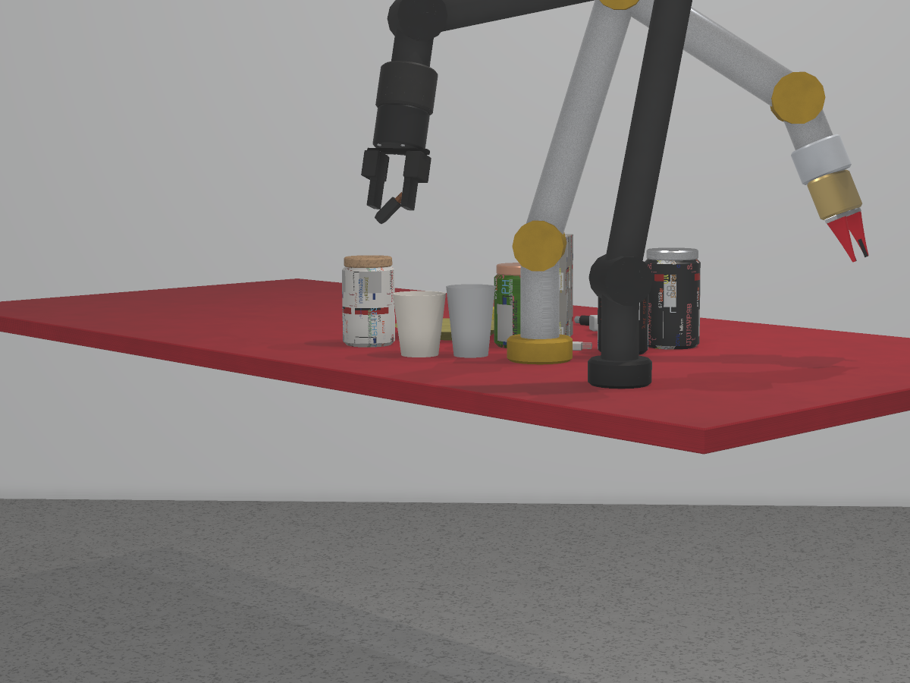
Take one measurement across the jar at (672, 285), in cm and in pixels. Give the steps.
Physical size ≈ 15.7 cm
Opposite edges: (672, 247), (672, 349)
Size in the image = 349 − 247 = 102 px
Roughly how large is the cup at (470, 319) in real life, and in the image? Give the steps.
Physical size ≈ 11.1 cm
Opposite edges: (470, 284), (470, 357)
Size in the image = 357 − 284 = 73 px
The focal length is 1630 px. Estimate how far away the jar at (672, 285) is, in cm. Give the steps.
Distance = focal length × physical size / size in the image = 1630 × 15.7 / 102 = 250.9 cm
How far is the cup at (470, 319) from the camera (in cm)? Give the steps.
Distance = focal length × physical size / size in the image = 1630 × 11.1 / 73 = 247.8 cm
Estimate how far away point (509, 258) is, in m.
5.027
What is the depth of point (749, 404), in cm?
201.4
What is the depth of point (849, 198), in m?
2.328
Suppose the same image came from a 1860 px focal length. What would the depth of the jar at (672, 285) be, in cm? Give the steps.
Distance = focal length × physical size / size in the image = 1860 × 15.7 / 102 = 286.3 cm
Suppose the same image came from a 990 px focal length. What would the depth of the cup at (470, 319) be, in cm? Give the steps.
Distance = focal length × physical size / size in the image = 990 × 11.1 / 73 = 150.5 cm
